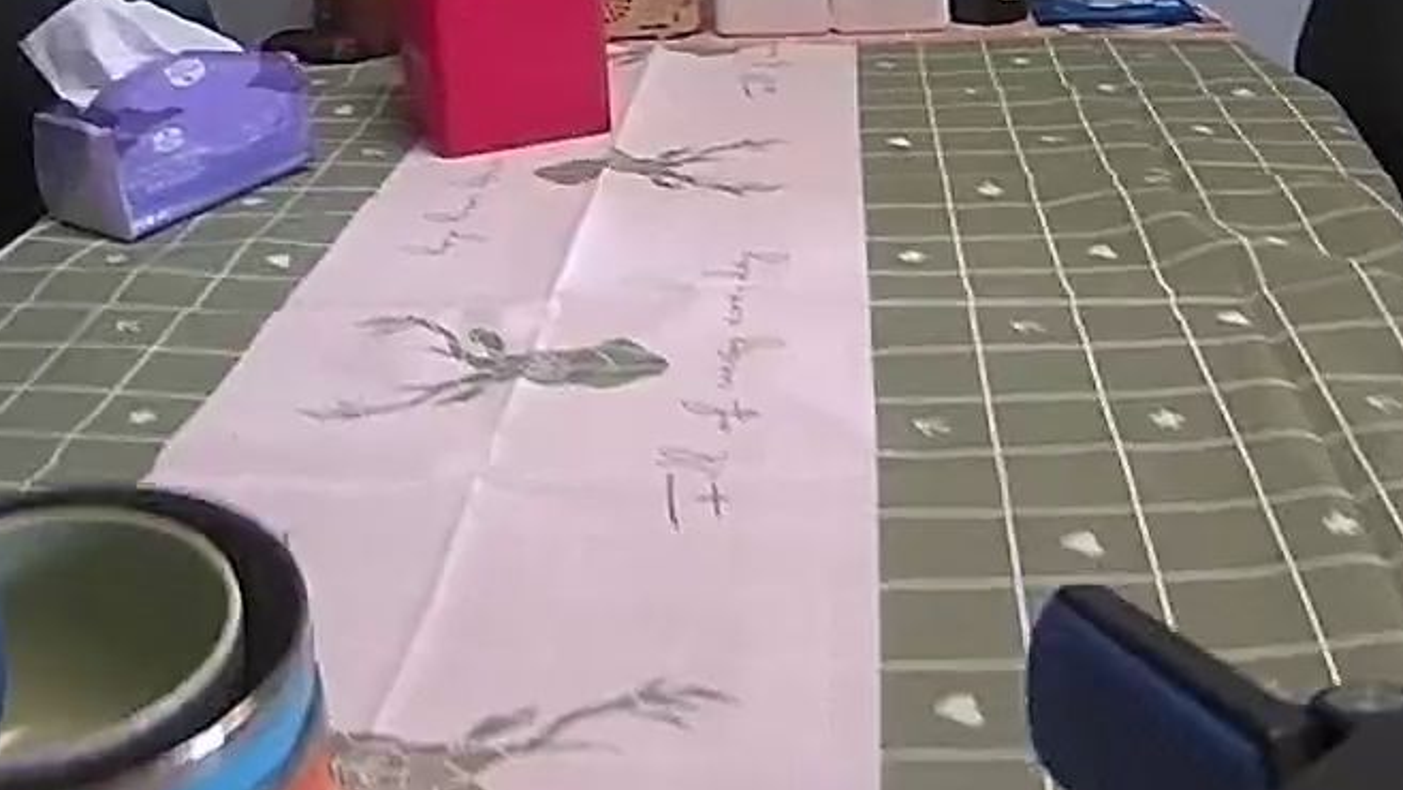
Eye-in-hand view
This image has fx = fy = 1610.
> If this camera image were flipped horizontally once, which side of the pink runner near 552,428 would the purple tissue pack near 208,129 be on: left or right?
right
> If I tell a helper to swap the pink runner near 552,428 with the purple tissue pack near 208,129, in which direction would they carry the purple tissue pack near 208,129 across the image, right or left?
right
